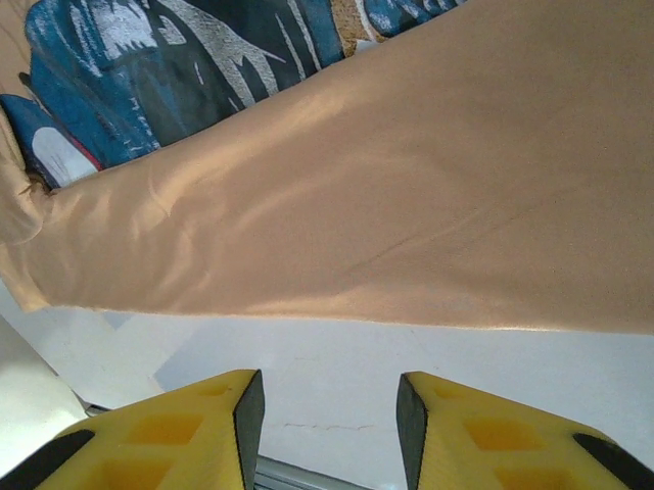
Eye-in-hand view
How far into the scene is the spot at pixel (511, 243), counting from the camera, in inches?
I'd say 5.5 inches.
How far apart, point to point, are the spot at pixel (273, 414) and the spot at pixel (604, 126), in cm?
Best guess: 29.8 centimeters.
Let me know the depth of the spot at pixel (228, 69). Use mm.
That's 153 millimeters.
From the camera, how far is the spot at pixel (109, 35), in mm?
That's 168 millimeters.
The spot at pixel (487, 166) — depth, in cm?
It's 12.8 centimeters away.
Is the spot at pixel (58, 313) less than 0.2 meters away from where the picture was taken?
No
